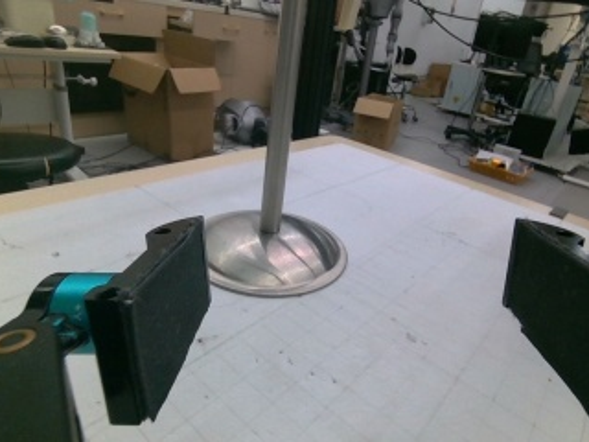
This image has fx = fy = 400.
[request] How far does the camera sit from the spot at pixel (x=218, y=19)?
A: 1.64m
B: 0.62m
C: 1.01m
D: 2.67m
[reply] D
[request] In this picture, how far from the camera is the spot at pixel (x=554, y=30)?
A: 6.90m
B: 3.30m
[reply] B
[request] Depth estimate for the spot at pixel (x=343, y=267), please.
A: 0.20m
B: 0.62m
C: 0.35m
D: 1.11m
[reply] C
[request] Determine whether the spot at pixel (x=197, y=28) or the spot at pixel (x=553, y=63) is closer to the camera.
A: the spot at pixel (x=197, y=28)
B: the spot at pixel (x=553, y=63)
[reply] A
[request] Tell me the distance from the camera to the spot at pixel (x=267, y=197).
A: 0.35m
B: 0.16m
[reply] A
[request] Give me the range from the camera to the spot at pixel (x=485, y=100).
A: 1.91m
B: 3.64m
[reply] B
